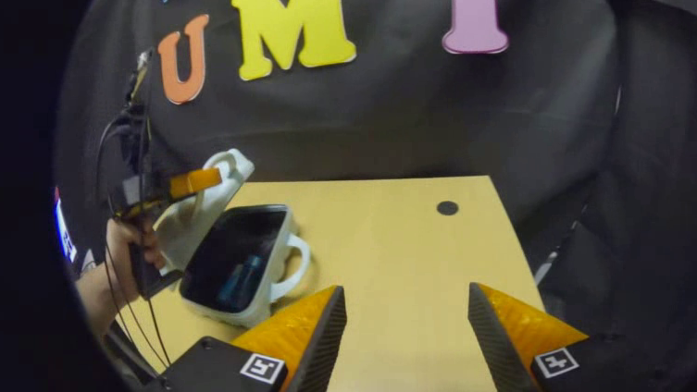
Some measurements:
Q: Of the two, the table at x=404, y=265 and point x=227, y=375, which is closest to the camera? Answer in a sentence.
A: Of the two, the table at x=404, y=265 and point x=227, y=375, the one nearest the camera is point x=227, y=375.
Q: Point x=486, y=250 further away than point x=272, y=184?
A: no
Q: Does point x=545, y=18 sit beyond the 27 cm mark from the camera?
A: yes
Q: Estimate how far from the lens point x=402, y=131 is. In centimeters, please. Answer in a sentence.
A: The scene depth at point x=402, y=131 is 80 cm.
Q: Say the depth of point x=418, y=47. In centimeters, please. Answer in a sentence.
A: The image puts point x=418, y=47 at a depth of 65 cm.
